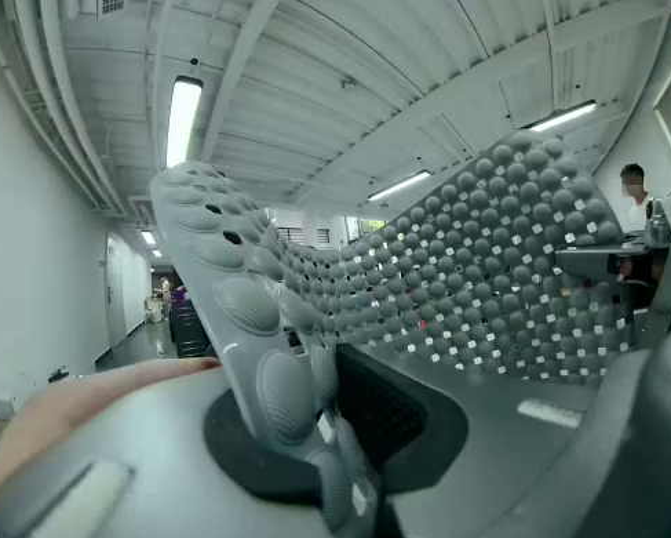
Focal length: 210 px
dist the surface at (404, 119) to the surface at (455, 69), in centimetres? 67.9 cm
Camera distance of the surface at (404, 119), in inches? 67.5 in
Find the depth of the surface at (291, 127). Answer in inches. 70.7 in
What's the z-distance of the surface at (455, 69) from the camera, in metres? 1.164 m
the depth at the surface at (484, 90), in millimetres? 1324 mm
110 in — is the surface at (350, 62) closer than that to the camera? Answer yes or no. yes
